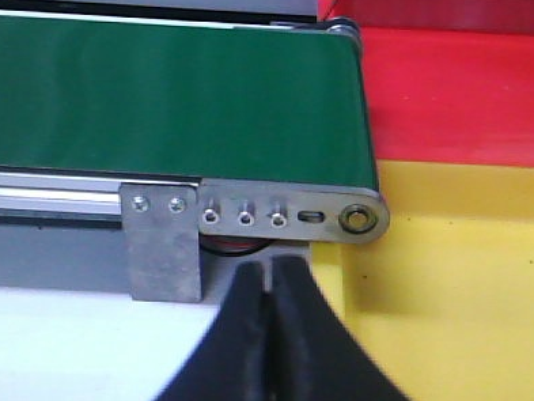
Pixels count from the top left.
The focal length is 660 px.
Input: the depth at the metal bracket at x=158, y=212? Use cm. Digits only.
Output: 29.1
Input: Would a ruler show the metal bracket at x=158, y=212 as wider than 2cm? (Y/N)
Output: Y
